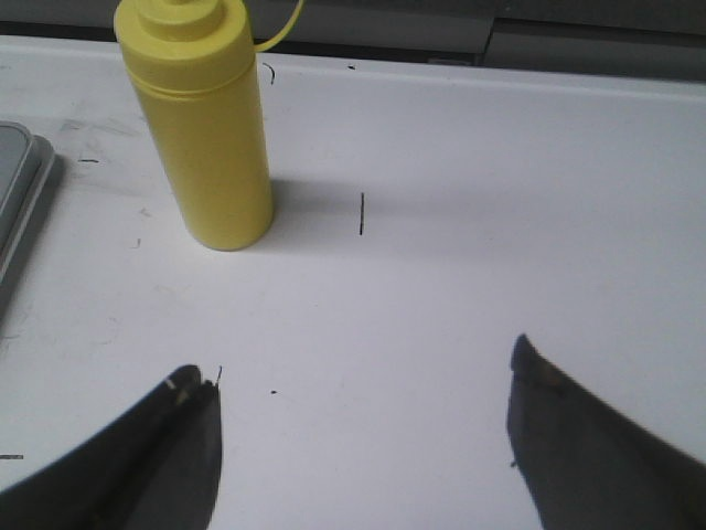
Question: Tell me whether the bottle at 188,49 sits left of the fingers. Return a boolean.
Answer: true

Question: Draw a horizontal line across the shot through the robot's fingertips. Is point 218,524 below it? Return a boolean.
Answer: True.

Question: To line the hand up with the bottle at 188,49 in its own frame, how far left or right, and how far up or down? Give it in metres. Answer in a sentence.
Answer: To center the bottle at 188,49 on the tool axis, the gripper moves 0.075 m to the left and 0.070 m up.

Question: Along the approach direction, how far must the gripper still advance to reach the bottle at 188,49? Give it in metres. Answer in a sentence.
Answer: Along the tool axis, the bottle at 188,49 sits beyond the tool tip by 0.157 m.

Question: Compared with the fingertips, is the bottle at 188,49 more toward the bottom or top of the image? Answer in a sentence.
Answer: The bottle at 188,49 is closer to the top edge than the fingertips.

